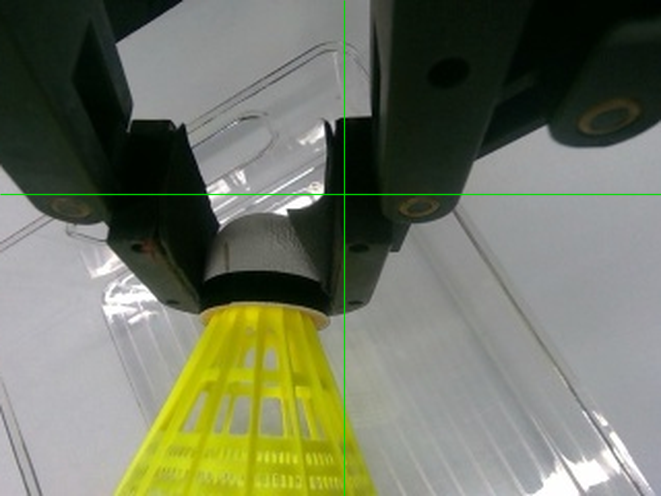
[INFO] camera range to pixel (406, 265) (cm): 20.3
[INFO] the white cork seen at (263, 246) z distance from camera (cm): 9.5
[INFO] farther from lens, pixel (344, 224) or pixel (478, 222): pixel (478, 222)
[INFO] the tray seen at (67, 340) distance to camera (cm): 21.8
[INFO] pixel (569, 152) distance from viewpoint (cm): 20.4
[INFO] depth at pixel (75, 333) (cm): 21.8
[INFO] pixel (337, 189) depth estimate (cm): 8.1
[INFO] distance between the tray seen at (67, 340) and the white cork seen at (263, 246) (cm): 17.8
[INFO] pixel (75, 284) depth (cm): 22.3
